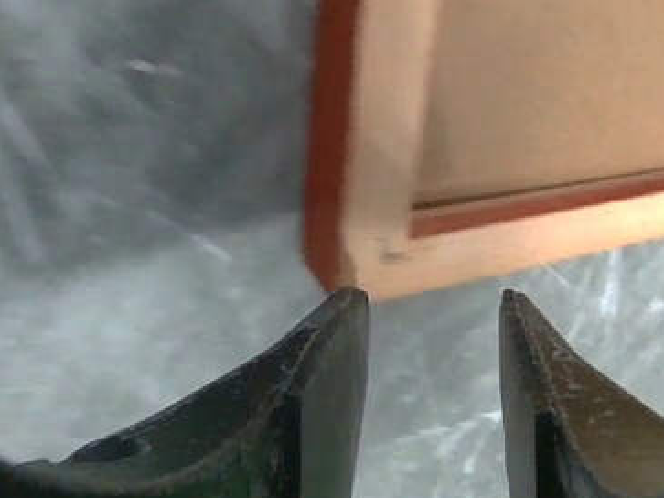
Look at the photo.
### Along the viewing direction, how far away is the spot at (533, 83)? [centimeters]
16.0 cm

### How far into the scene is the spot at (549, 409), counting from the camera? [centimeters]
8.6 cm

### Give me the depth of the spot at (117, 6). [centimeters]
13.2 cm

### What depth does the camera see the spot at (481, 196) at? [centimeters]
17.1 cm

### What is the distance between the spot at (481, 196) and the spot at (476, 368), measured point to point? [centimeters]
6.7 cm

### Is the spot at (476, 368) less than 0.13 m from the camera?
No

